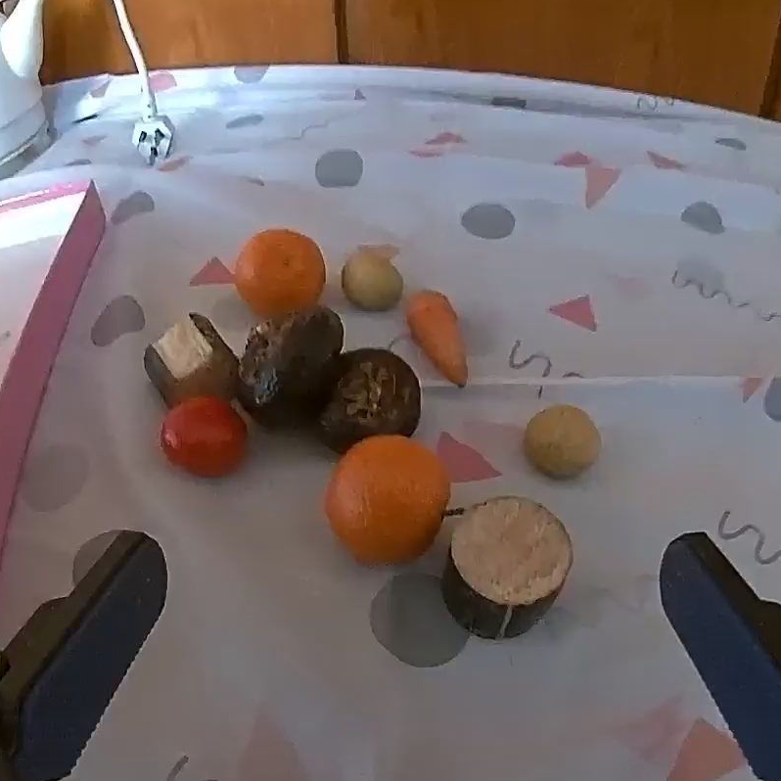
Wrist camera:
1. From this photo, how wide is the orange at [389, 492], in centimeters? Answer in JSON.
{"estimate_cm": 3.4}
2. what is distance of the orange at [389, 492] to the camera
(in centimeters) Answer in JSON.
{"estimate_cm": 16.8}
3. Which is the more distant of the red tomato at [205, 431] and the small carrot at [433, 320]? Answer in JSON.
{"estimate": "small carrot"}
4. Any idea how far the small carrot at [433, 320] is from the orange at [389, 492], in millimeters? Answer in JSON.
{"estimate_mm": 101}
